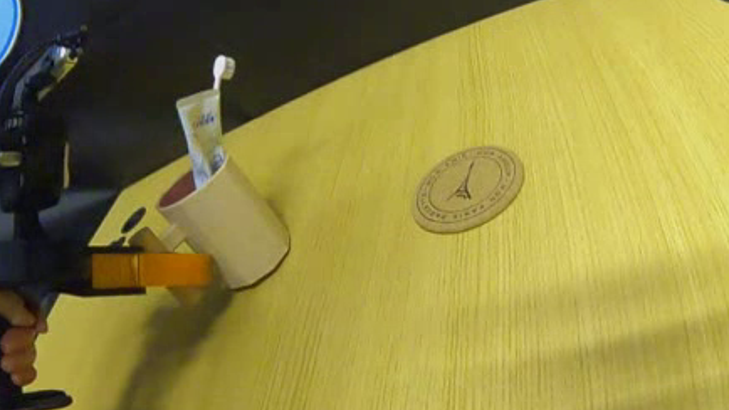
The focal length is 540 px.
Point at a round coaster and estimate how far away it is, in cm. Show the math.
Location: (466, 192)
Edge pixels: (414, 215), (520, 163)
Apparent size = sqrt((520 - 414)**2 + (215 - 163)**2) = 118 px
True size ~ 9.1 cm
Distance from the camera = focal length * true size / apparent size = 540 * 9.1 / 118 = 41.6 cm
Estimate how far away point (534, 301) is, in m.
0.297
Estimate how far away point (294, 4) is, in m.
0.559
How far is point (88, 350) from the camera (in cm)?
54.7
